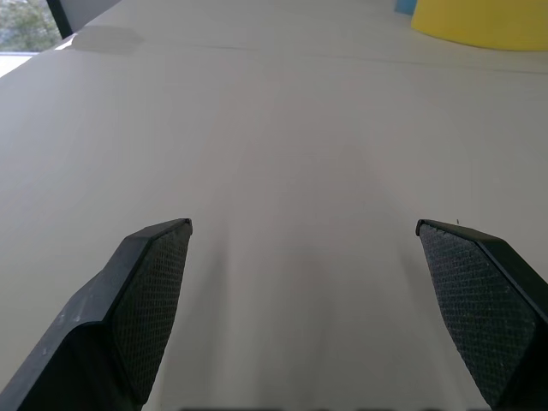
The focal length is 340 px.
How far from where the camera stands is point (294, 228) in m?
0.15

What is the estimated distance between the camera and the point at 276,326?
0.382ft

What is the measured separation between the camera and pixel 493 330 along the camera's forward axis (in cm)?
6.7

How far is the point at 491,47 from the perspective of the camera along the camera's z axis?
33.0cm

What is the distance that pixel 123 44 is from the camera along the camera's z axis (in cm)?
31.0

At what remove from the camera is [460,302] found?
8.0 centimetres

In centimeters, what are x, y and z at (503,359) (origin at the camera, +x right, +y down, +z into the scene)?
(4.4, 2.9, 6.4)

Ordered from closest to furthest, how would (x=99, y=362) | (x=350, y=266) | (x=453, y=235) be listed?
(x=99, y=362)
(x=453, y=235)
(x=350, y=266)

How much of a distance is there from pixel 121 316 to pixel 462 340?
2.94 inches

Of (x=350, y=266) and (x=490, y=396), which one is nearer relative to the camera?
(x=490, y=396)

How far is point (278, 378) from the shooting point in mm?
104

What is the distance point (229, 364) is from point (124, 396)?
4.6 cm

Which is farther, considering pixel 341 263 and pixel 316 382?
pixel 341 263

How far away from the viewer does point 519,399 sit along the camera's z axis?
0.201 feet

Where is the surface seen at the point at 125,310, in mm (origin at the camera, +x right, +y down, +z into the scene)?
(-27, 19, 61)
